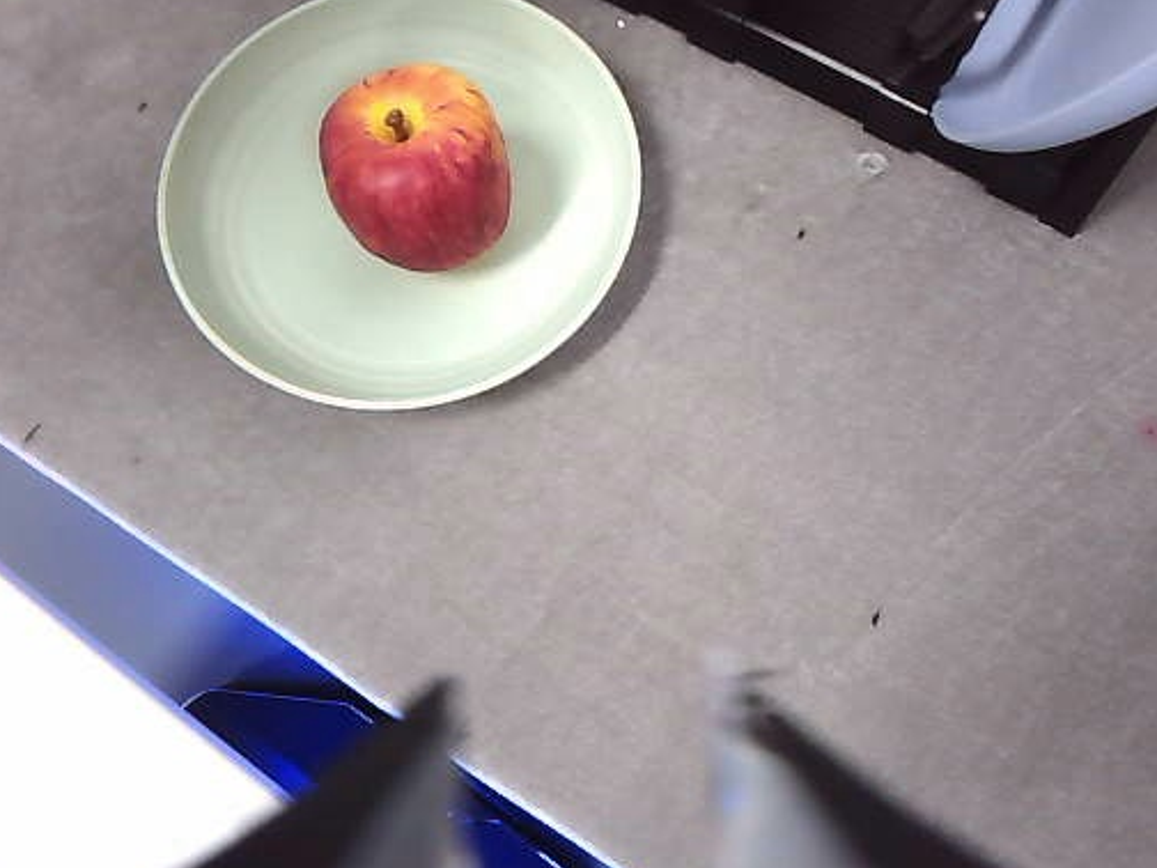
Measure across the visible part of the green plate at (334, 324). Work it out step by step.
Actual size ≈ 19.7 cm
Opposite edges: (159, 194), (639, 194)
Size in pixels = 639 − 159 = 480 px
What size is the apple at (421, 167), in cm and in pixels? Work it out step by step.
Actual size ≈ 6.7 cm
Opposite edges: (329, 191), (503, 147)
Size in pixels = √((503 − 329)² + (191 − 147)²) = 179 px
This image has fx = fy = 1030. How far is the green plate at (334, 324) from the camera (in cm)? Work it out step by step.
Depth = focal length × actual size / size in pixels = 1030 × 19.7 / 480 = 42.3 cm
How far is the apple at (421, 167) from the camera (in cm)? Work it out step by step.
Depth = focal length × actual size / size in pixels = 1030 × 6.7 / 179 = 38.6 cm
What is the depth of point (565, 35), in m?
0.441
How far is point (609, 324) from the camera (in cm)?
43.1
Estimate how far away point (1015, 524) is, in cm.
39.9
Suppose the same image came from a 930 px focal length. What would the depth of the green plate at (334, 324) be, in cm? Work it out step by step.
Depth = focal length × actual size / size in pixels = 930 × 19.7 / 480 = 38.2 cm
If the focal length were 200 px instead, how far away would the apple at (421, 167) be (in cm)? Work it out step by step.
Depth = focal length × actual size / size in pixels = 200 × 6.7 / 179 = 7.5 cm
